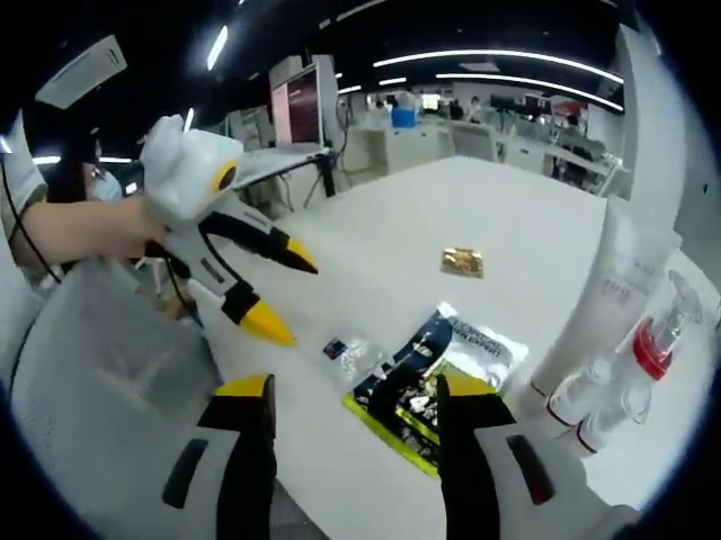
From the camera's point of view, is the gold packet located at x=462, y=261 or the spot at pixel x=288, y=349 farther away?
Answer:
gold packet located at x=462, y=261
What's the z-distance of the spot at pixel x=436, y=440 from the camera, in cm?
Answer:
15.1
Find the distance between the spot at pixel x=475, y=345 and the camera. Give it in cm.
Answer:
21.6
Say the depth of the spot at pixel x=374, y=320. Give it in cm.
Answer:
27.4
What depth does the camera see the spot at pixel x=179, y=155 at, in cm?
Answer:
11.5
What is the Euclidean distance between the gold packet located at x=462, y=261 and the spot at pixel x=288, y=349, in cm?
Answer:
27.3
